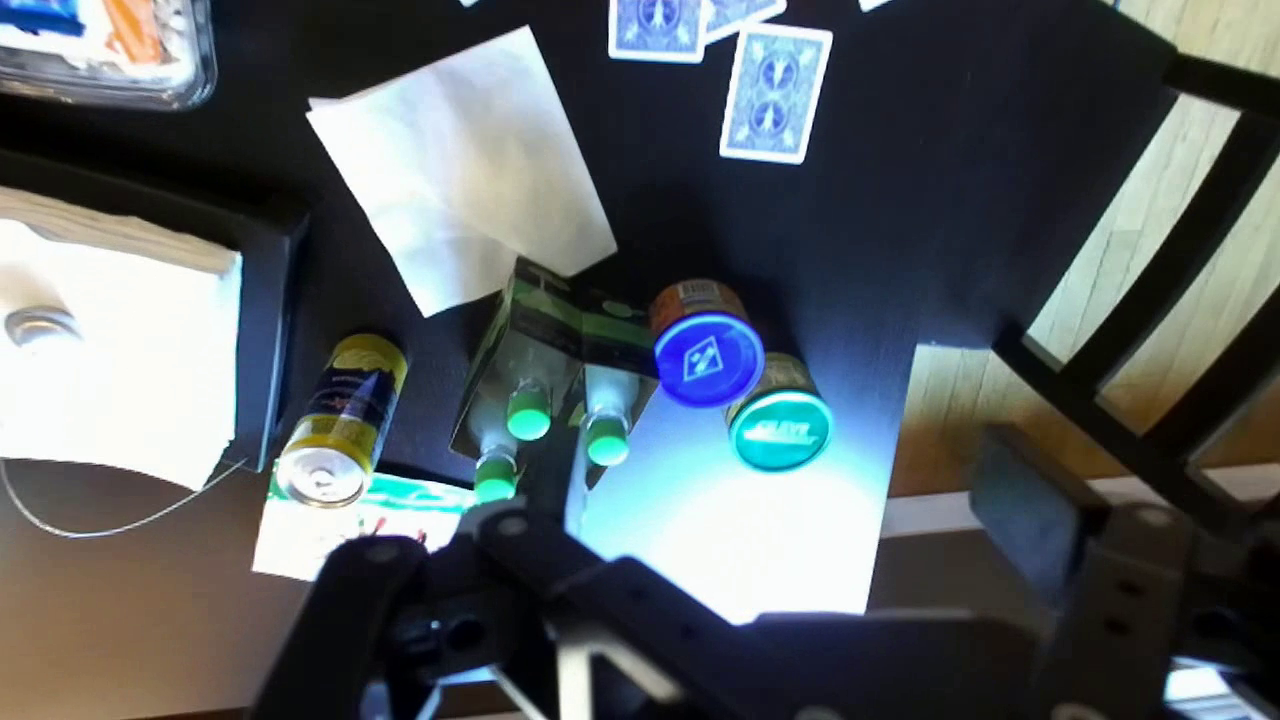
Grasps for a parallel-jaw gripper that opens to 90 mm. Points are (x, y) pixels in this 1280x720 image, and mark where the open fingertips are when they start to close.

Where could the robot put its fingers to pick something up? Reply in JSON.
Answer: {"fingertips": [[275, 431], [391, 465]]}

